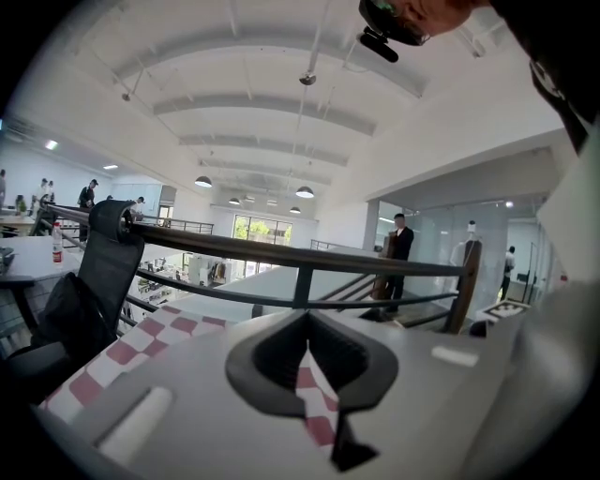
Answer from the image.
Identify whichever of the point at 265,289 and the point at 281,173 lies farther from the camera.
The point at 281,173
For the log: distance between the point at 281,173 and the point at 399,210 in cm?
405 cm
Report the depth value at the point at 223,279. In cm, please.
550 cm
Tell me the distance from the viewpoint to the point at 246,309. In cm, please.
176 cm
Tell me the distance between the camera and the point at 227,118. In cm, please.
258 cm
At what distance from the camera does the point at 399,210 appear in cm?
360 cm
